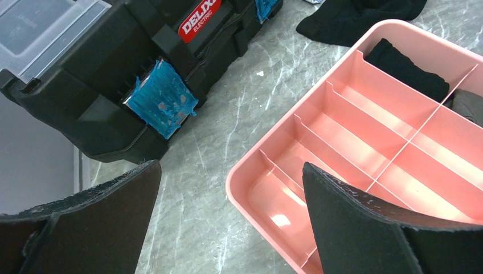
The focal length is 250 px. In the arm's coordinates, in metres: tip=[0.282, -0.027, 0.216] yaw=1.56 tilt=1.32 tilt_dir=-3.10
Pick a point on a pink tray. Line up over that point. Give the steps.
Pink tray: pixel (364, 128)
Where the gripper would land: (263, 212)
Error right in the picture ≈ 0.135 m
Error up in the picture ≈ 0.097 m
Picture right, in the arm's axes = (cos(yaw), sin(yaw)) = (cos(1.56), sin(1.56)) = (0.011, 1.000)
Picture up, in the arm's axes = (-sin(yaw), cos(yaw)) = (-1.000, 0.011)
Move = error right · picture right + error up · picture up = 0.135 · (0.011, 1.000) + 0.097 · (-1.000, 0.011) = (-0.096, 0.136) m
Target = tip + move = (0.282, -0.027) + (-0.096, 0.136) = (0.186, 0.109) m
Length of the move = √((-0.096)² + 0.136²) = 0.166 m
Lined up to begin with (within 0.02 m)? 0.166 ≥ 0.02, so no
